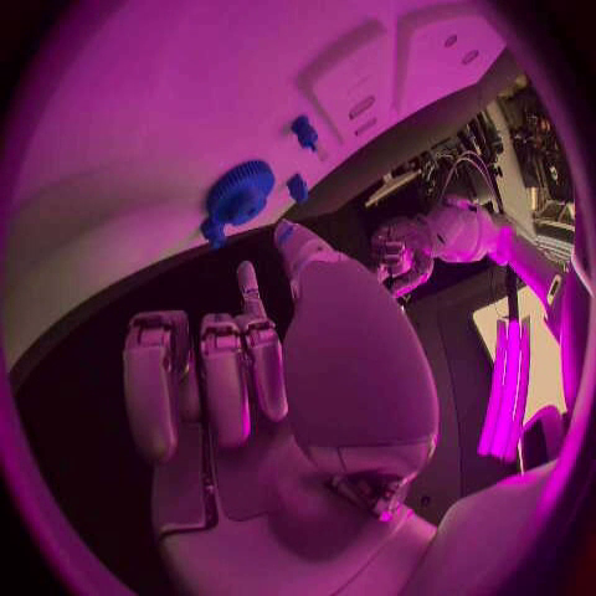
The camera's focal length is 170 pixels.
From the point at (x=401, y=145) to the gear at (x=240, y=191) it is 33.0 centimetres.
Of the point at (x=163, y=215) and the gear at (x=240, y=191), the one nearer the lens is the point at (x=163, y=215).
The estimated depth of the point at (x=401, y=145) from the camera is 23.7 centimetres.
